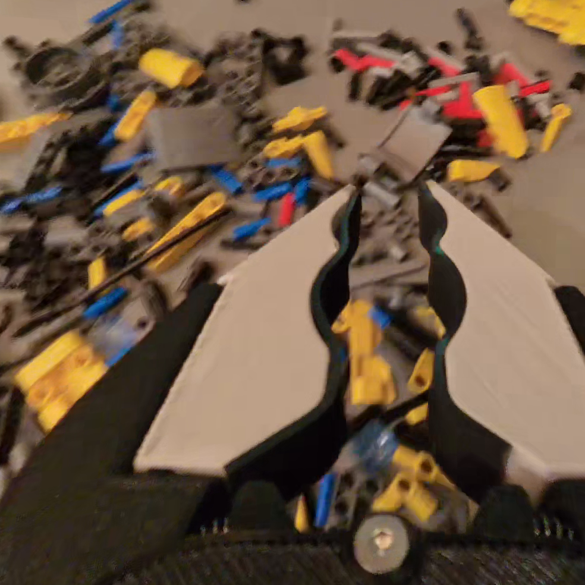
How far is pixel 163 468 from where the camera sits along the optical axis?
2.80 inches

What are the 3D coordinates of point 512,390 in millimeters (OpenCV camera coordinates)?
(34, 15, 71)

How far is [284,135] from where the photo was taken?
0.711 ft

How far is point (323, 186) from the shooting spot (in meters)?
0.200

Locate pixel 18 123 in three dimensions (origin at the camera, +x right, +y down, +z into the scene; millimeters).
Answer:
(-118, -78, 235)

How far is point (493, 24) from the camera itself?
21.8 cm

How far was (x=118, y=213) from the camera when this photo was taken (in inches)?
8.39

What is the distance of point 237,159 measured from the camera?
0.210 m

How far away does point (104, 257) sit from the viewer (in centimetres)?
20.8

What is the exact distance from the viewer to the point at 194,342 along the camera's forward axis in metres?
0.088

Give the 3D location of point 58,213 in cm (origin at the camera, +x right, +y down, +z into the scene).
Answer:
(-9.4, -3.6, 22.2)

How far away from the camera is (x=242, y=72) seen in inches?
8.85
